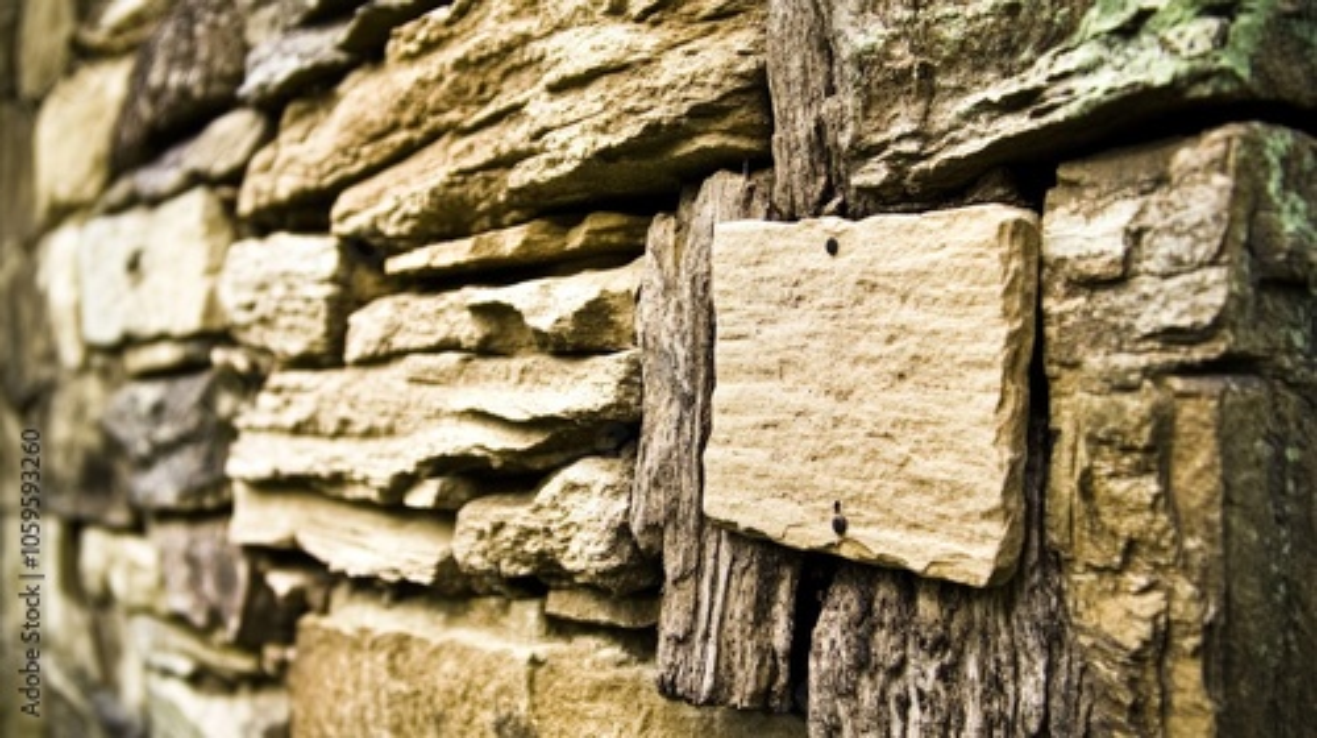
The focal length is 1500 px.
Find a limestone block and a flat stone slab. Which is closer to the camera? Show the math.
Limestone block: at (435, 420), depth ≈ 109.4 cm
Flat stone slab: at (875, 386), depth ≈ 82.3 cm
Comparison: 82.3 < 109.4
Closer: flat stone slab
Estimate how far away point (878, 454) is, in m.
0.825
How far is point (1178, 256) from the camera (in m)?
0.733
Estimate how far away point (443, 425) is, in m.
1.086
